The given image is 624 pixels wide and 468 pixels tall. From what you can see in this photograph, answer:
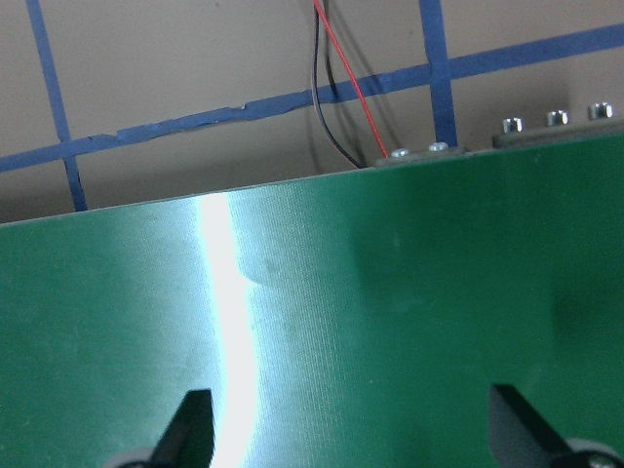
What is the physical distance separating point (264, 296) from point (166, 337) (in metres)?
0.058

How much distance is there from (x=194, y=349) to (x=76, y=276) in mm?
72

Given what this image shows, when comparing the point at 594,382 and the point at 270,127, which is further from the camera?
the point at 270,127

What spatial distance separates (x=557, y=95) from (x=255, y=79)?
15.2 centimetres

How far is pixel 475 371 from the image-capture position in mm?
176

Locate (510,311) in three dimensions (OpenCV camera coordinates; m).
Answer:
(0.072, 0.029, 0.168)

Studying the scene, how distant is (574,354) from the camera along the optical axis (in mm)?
164

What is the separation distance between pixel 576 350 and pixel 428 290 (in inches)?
2.21

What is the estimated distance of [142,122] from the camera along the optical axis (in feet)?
0.901

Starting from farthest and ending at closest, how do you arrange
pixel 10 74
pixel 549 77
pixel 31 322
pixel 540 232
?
pixel 10 74 > pixel 31 322 > pixel 549 77 > pixel 540 232

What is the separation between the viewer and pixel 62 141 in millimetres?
294

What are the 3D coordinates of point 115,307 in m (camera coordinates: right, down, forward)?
(-0.099, 0.037, 0.222)

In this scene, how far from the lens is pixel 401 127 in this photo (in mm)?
233

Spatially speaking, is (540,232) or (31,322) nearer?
(540,232)

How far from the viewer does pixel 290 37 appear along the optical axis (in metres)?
0.239

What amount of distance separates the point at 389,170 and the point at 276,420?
0.124 m

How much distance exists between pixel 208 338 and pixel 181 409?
3.15 inches

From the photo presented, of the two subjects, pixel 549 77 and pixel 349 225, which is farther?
pixel 549 77

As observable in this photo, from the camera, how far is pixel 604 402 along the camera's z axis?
164mm

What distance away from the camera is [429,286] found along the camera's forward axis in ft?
0.572

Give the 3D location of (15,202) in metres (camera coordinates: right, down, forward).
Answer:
(-0.212, -0.022, 0.316)

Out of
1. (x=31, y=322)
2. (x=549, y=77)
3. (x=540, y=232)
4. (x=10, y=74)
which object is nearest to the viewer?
(x=540, y=232)

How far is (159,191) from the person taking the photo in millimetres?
281
